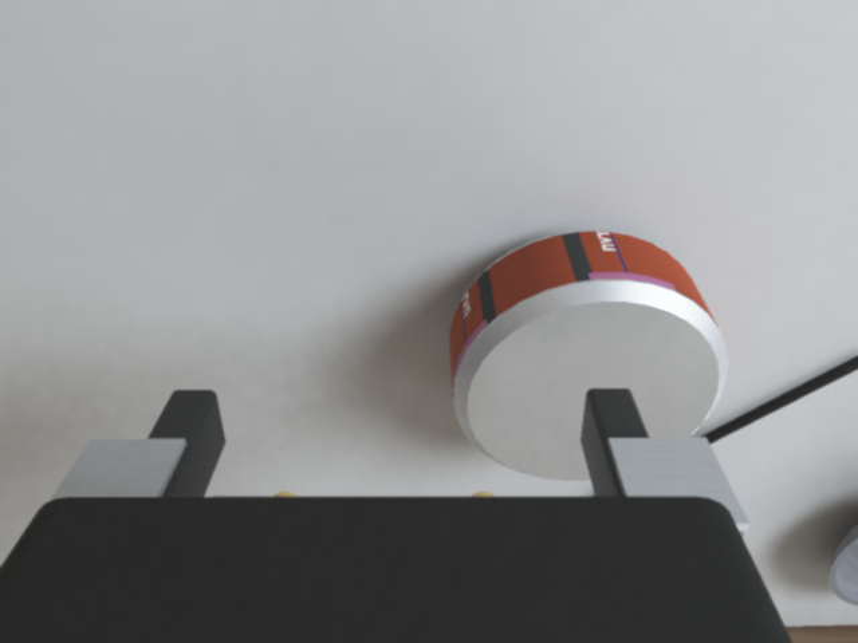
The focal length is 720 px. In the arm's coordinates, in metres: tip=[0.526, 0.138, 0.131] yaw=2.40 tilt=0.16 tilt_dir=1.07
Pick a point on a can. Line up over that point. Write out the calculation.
Can: at (577, 342)
Going straight down, the gripper lands at: (402, 268)
Gap right in the picture ≈ 0.050 m
Gap up in the picture ≈ -0.003 m
Picture right, in the arm's axes = (cos(yaw), sin(yaw)) = (cos(2.40), sin(2.40)) = (-0.737, 0.675)
Picture up, in the arm's axes = (-sin(yaw), cos(yaw)) = (-0.675, -0.737)
Move = gap right * picture right + gap up * picture up = 0.050 * (-0.737, 0.675) + (-0.003) * (-0.675, -0.737) = (-0.035, 0.036) m
New position = tip + move = (0.526, 0.138) + (-0.035, 0.036) = (0.491, 0.174) m
Distance to move = sqrt((-0.035)^2 + 0.036^2) = 0.050 m
Lined up before moving (within 0.02 m)? 0.050 >= 0.02, so no
